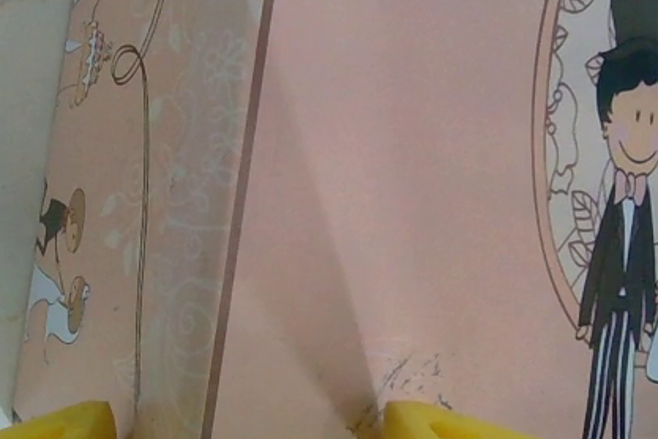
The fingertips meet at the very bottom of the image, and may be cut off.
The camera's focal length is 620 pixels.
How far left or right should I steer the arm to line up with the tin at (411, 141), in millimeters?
I'd say 24 millimeters right.
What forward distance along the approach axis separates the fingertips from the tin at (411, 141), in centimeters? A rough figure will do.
Roughly 2 centimeters.
